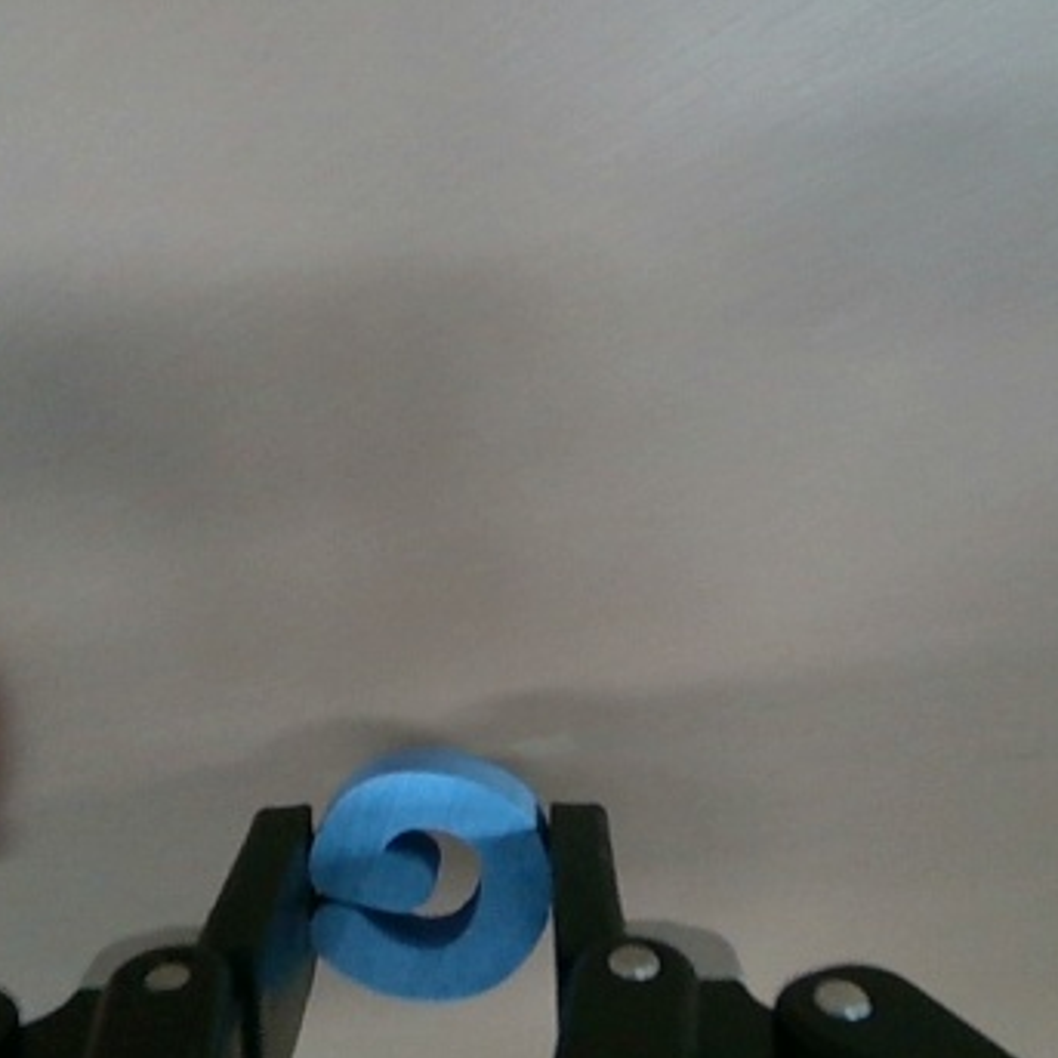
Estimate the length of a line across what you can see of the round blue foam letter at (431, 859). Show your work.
Actual size ≈ 3.2 cm
Opposite edges: (431, 748), (431, 1000)
Size in pixels = 1000 − 748 = 252 px
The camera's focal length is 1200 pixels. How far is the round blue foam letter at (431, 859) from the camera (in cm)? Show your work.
Distance = focal length × actual size ÷ size in pixels = 1200 × 3.2 ÷ 252 = 15.2 cm
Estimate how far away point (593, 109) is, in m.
0.160
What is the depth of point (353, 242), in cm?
16.2
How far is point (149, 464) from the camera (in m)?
0.167
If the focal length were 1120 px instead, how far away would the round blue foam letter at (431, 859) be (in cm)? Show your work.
Distance = focal length × actual size ÷ size in pixels = 1120 × 3.2 ÷ 252 = 14.2 cm
